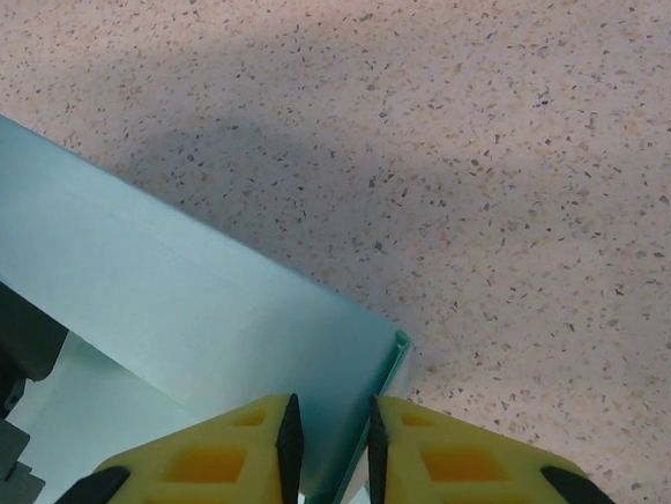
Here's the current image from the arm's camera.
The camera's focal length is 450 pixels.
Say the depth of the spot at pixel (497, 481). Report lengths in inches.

Approximately 2.5in.

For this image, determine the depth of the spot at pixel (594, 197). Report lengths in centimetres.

About 19.5cm.

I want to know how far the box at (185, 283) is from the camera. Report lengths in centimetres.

The box at (185, 283) sits about 11.1cm away.

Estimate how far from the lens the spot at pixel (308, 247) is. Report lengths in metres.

Estimated at 0.212m.

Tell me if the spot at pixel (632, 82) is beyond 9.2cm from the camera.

Yes.

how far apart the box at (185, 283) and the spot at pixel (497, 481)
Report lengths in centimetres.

8.0cm or so.

